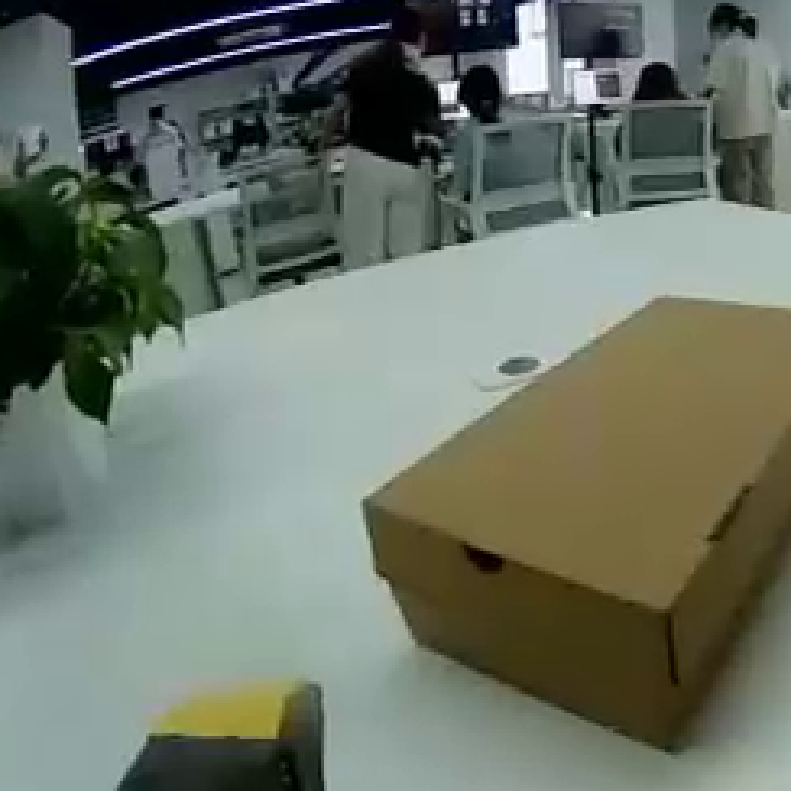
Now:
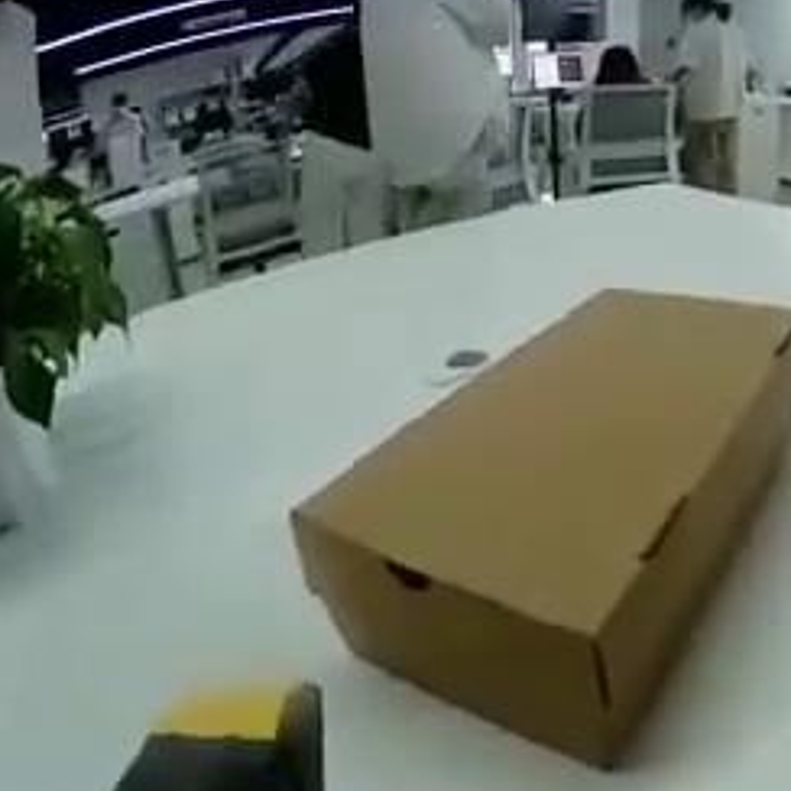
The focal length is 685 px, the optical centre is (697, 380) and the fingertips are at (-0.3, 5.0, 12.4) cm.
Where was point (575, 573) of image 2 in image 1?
[645, 554]
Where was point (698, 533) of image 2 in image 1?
[757, 524]
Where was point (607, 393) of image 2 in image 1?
[668, 393]
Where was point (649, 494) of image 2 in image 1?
[713, 483]
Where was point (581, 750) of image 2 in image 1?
[643, 732]
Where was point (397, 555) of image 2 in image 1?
[471, 539]
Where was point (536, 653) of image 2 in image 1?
[605, 632]
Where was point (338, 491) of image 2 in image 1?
[408, 481]
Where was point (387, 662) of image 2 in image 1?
[449, 647]
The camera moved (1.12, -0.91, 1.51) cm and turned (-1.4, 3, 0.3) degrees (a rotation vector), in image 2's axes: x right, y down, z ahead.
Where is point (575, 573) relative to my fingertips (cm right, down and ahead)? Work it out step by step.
Same point in image 1: (645, 554)
Lens distortion: too large to triangulate
Estimated depth ~ 23.0 cm
Right of the camera ~ -4.2 cm
Down from the camera ~ 6.7 cm
From the fingertips = (right, down, depth) - fingertips = (-4.2, 6.7, 23.0) - (-0.3, 5.0, 12.4) = (-3.9, 1.7, 10.6) cm
Would closing now pinch that exact spot? no
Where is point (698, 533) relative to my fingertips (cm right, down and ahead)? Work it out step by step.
Same point in image 1: (757, 524)
Lens distortion: small
Without the rotation = (757, 524) rotated by (1.4, -3, -0.3) degrees = (721, 506)
Shift in y = 506 - 533 = -27 px
Pixels from centre = 506 - 380 = 126 px
Depth = (focal length * move down - pixels from centre * move ahead) / shift = (685 * (-0.91) - 126 * 1.51) / (-27) = (-623.35 - 190.26) / (-27) = -813.61 / (-27) = 30.1 cm
Right of the camera = (x - centre x) * depth / focal length = (698 - 697) * 30.1 / 685 = 0.0 cm
Down from the camera = (y - centre y) * depth / focal length = (533 - 380) * 30.1 / 685 = 6.7 cm
From the fingertips = (right, down, depth) - fingertips = (0.0, 6.7, 30.1) - (-0.3, 5.0, 12.4) = (0.3, 1.7, 17.7) cm
Would closing now pinch that exact spot? no
